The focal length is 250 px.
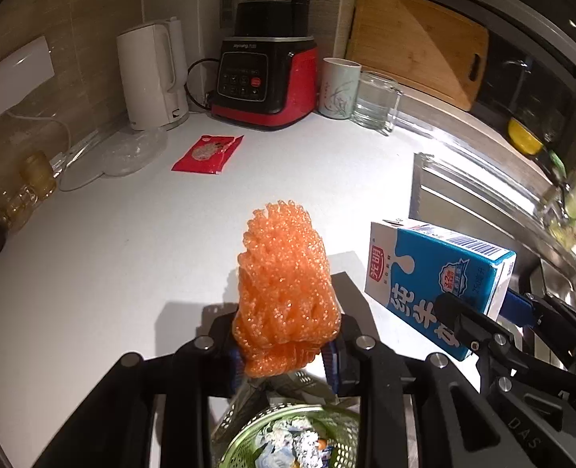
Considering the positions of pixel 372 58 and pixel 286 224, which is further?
pixel 372 58

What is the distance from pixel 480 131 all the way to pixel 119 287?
0.776m

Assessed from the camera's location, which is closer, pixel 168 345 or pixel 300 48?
pixel 168 345

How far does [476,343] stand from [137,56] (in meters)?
0.597

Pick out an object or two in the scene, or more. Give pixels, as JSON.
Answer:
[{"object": "green bin", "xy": [244, 450]}]

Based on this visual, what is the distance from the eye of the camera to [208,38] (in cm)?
40.8

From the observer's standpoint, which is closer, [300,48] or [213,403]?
[213,403]

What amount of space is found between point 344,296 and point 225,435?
0.603 feet

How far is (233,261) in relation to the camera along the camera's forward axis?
268 millimetres

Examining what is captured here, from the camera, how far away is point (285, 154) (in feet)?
1.335

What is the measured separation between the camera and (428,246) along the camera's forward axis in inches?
5.05

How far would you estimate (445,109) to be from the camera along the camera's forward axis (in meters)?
0.471

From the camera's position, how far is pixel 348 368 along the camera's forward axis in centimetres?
7.0

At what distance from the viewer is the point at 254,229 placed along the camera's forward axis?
0.353 feet

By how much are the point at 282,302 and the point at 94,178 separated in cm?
47.1

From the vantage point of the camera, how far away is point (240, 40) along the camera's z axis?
35.5 centimetres

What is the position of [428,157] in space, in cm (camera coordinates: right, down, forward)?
(31.3, -17.1, 46.4)

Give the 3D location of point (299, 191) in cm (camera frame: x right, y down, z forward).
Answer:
(1.7, -6.2, 34.9)
